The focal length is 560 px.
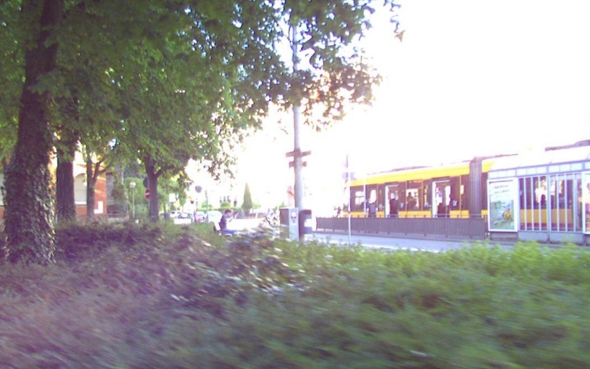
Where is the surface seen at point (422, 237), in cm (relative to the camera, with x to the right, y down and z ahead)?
(569, 236, 2636)

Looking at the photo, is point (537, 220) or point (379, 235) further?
point (379, 235)

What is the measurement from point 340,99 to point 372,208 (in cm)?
1973

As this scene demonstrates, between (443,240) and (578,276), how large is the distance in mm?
17948

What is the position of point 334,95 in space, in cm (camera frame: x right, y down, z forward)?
(74, -168, 1120)

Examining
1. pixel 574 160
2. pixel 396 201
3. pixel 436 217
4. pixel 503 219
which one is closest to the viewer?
pixel 574 160

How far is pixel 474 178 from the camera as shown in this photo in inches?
1024

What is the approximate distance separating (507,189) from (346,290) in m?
18.1

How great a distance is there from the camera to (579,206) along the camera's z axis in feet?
61.5

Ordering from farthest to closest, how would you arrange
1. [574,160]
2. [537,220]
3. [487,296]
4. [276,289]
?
[537,220] → [574,160] → [276,289] → [487,296]

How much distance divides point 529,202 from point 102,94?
1674 cm

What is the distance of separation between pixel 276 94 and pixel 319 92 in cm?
97

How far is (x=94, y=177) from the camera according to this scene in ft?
127

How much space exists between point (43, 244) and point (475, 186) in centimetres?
2122

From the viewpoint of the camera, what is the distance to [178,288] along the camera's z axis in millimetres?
6282

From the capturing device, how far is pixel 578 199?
1876cm

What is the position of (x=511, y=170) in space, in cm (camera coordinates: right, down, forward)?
(752, -47, 2109)

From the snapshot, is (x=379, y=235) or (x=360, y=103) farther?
(x=379, y=235)

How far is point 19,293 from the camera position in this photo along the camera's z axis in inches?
228

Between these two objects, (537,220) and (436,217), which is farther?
(436,217)

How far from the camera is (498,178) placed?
21.7 metres

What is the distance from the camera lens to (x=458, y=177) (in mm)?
26761

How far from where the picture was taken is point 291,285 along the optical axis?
529 cm
